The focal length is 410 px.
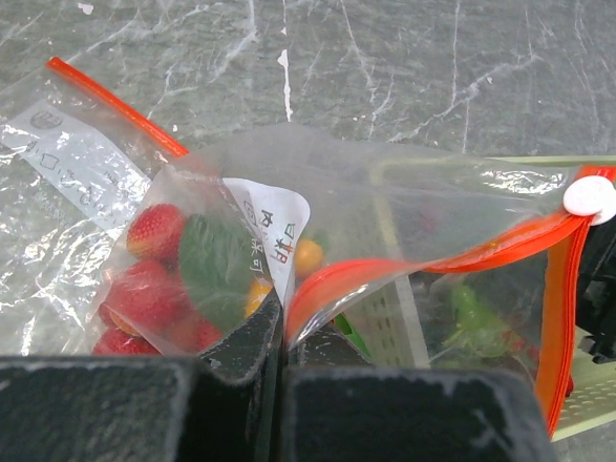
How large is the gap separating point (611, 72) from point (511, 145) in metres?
0.276

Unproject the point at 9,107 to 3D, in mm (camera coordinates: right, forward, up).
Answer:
(-224, 309, 92)

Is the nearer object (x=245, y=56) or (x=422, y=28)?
(x=245, y=56)

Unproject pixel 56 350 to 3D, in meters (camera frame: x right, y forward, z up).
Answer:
(-0.163, 0.262, -0.077)

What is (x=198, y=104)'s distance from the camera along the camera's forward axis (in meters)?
0.362

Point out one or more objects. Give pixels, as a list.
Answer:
- zip-top bag [397, 217]
- orange-red zipper [481, 254]

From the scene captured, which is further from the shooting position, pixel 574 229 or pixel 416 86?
pixel 416 86

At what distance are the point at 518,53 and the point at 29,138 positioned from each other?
56.3 centimetres

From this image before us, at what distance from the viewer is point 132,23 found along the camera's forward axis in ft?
1.211

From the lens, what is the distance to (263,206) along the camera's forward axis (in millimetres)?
156

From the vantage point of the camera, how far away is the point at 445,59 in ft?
1.598

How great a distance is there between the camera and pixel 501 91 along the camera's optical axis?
1.641 feet

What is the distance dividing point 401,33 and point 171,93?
0.280 m

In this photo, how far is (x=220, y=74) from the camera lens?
38.0 centimetres

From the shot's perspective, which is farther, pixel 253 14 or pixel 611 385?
pixel 253 14

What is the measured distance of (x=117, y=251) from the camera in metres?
0.287

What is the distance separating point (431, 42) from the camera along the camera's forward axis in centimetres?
49.0

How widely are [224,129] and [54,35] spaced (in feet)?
0.513
